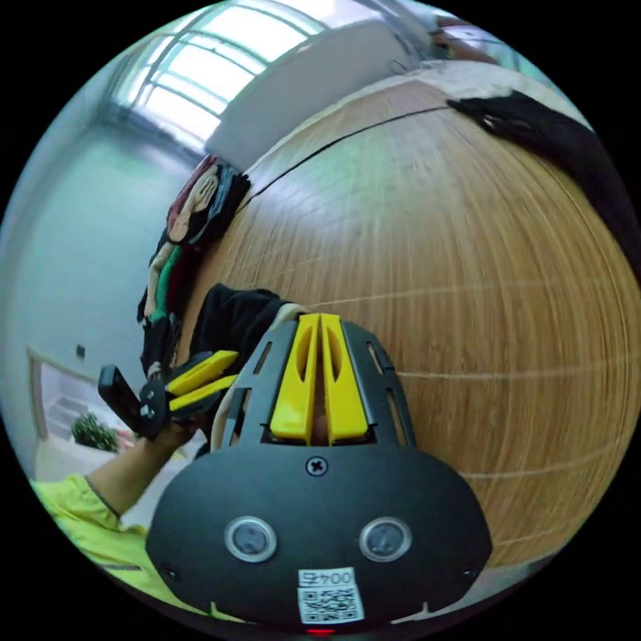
Q1. Identify whichever of pixel 461,223 and pixel 418,228 lies farther from the camera.
[A] pixel 461,223 [B] pixel 418,228
A1. [B] pixel 418,228

Q2. Out of pixel 479,390 and pixel 236,256, which is closer in?
[A] pixel 479,390 [B] pixel 236,256
A2. [A] pixel 479,390

Q3. Distance of pixel 461,223 relative to pixel 418,228?
[A] 4.5 cm [B] 7.7 cm
A3. [A] 4.5 cm

Q4. Tell me which of pixel 326,264 and pixel 473,221 is more distant from the lens.
[A] pixel 326,264 [B] pixel 473,221
A4. [A] pixel 326,264

